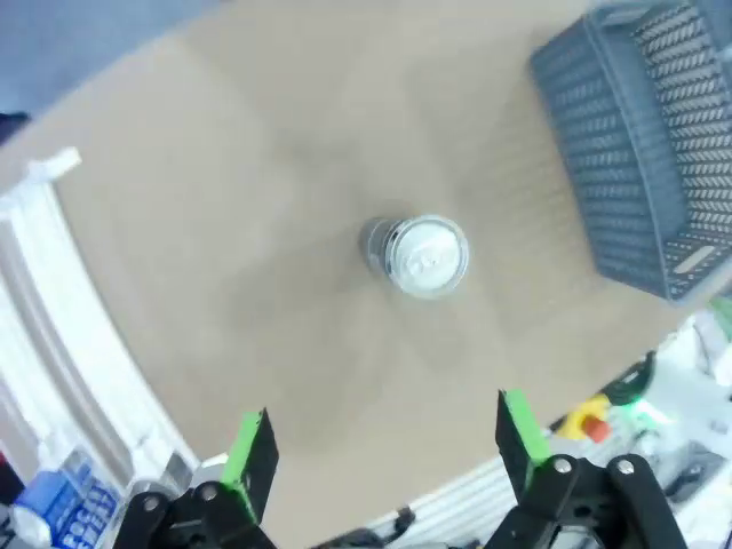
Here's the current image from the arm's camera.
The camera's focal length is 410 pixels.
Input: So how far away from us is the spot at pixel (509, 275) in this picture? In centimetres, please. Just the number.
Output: 43.4
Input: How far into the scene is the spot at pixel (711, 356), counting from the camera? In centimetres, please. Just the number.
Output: 71.0
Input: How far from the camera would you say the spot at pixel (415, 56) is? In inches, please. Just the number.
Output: 14.5
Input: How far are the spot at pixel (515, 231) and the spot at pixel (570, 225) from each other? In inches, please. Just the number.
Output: 3.0
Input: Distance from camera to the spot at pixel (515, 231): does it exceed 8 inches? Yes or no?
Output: yes
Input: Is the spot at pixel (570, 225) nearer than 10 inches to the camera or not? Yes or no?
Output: no
